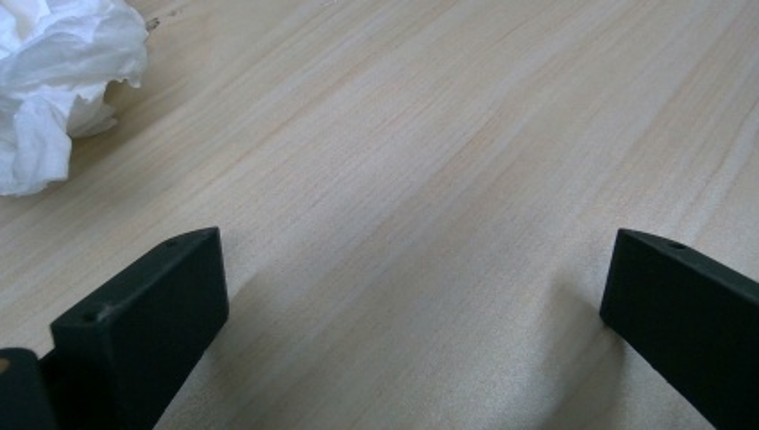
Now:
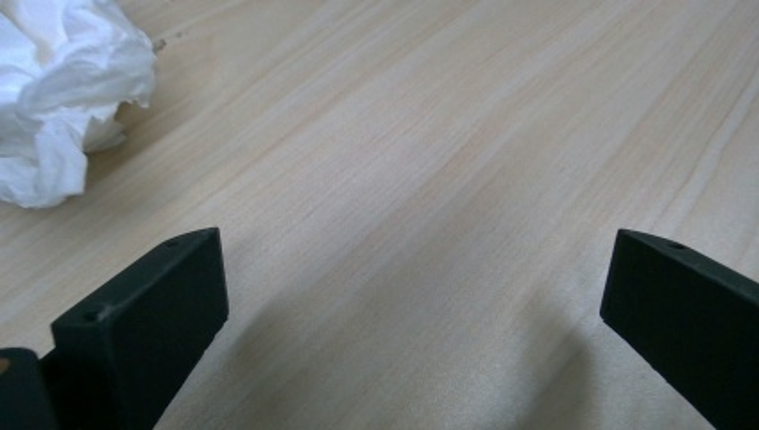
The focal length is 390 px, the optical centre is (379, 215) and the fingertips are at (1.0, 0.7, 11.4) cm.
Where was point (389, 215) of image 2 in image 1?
[402, 203]
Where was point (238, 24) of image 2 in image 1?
[237, 1]
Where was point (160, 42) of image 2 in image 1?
[153, 20]
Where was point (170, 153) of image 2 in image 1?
[166, 138]
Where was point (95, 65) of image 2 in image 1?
[79, 38]
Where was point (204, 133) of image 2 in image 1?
[202, 116]
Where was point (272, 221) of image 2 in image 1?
[276, 210]
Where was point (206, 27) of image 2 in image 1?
[203, 5]
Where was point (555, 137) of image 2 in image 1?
[577, 119]
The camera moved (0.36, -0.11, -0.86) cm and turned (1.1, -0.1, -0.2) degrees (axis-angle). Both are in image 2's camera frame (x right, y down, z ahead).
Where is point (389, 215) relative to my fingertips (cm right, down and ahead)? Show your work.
Same point in image 1: (402, 203)
Lens distortion: small
Corrected for the turn = (402, 203) rotated by (-1.1, 0.1, 0.2) degrees = (403, 211)
Parallax in x = 403 - 389 = 14 px
Pixels from centre = 403 - 379 = 24 px
Depth = (focal length * move right - pixels from centre * move ahead) / parallax = (390 * 0.36 - 24 * (-0.86)) / 14 = (140.4 - (-20.64)) / 14 = 161.04 / 14 = 11.5 cm
Right of the camera = (x - centre x) * depth / focal length = (389 - 379) * 11.5 / 390 = 0.3 cm
Down from the camera = (y - centre y) * depth / focal length = (215 - 215) * 11.5 / 390 = 0.0 cm
Offset = (right, down, depth) - fingertips = (0.3, 0.0, 11.5) - (1.0, 0.7, 11.4) = (-0.7, -0.7, 0.1) cm
Would the fingertips close on that exact spot? yes
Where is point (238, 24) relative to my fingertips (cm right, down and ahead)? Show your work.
Same point in image 1: (237, 1)
Lens distortion: small
Corrected for the turn = (237, 1) rotated by (-1.1, 0.1, 0.2) degrees = (240, 10)
Parallax in y = 10 - 24 = -14 px
Pixels from centre = 10 - 215 = -205 px
Depth = (focal length * move down - pixels from centre * move ahead) / parallax = (390 * (-0.11) - (-205) * (-0.86)) / (-14) = (-42.9 - 176.3) / (-14) = -219.2 / (-14) = 15.7 cm
Right of the camera = (x - centre x) * depth / focal length = (238 - 379) * 15.7 / 390 = -5.7 cm
Down from the camera = (y - centre y) * depth / focal length = (24 - 215) * 15.7 / 390 = -7.7 cm
Offset = (right, down, depth) - fingertips = (-5.7, -7.7, 15.7) - (1.0, 0.7, 11.4) = (-6.7, -8.4, 4.3) cm
Would the fingertips close on that exact spot? no
